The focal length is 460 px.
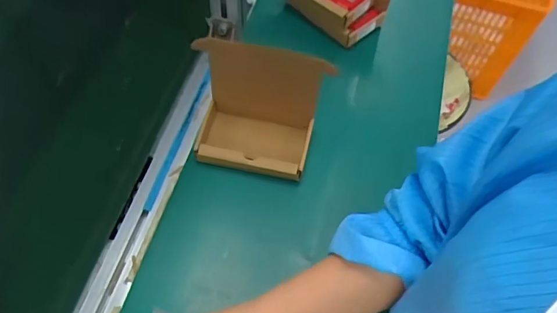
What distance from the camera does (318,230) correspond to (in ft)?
1.764

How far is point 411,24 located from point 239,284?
1.522ft

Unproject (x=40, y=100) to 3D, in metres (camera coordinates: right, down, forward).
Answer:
(-0.372, -0.087, 0.712)

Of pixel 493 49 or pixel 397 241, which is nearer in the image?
pixel 397 241

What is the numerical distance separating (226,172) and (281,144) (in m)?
0.080

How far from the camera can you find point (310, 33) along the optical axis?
2.334 ft

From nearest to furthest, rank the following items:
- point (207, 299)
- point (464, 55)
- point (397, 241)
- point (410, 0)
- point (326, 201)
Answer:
point (397, 241), point (207, 299), point (326, 201), point (410, 0), point (464, 55)

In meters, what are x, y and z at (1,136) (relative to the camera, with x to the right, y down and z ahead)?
(-0.438, -0.032, 0.719)

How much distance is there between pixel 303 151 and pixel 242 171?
0.083 meters

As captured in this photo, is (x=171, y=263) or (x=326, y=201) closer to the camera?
(x=171, y=263)

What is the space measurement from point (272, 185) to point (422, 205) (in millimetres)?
229

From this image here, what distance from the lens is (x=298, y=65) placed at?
51.7cm

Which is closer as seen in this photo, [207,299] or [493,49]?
[207,299]

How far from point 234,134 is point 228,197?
0.086 m

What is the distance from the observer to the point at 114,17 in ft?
2.376

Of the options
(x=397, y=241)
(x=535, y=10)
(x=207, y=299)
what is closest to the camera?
(x=397, y=241)

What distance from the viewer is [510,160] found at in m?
0.253

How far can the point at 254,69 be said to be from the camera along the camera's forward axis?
1.766ft

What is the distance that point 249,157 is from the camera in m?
0.552

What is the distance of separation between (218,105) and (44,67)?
0.315m

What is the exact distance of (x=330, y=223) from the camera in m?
0.547

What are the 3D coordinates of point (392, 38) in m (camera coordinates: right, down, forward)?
(0.178, -0.184, 0.709)

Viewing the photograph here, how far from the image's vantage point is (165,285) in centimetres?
49.6
